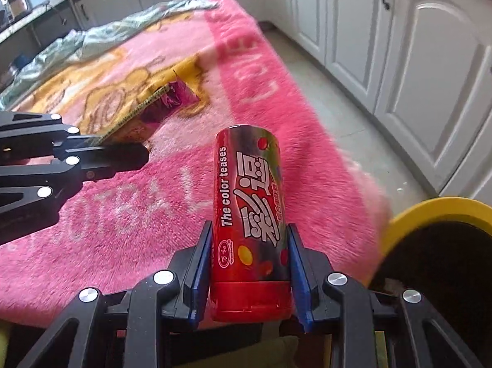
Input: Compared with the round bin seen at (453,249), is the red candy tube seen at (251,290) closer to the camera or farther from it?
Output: Closer.
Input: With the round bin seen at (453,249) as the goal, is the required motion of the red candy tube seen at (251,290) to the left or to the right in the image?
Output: Right.
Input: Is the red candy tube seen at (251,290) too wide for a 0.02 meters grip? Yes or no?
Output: Yes.
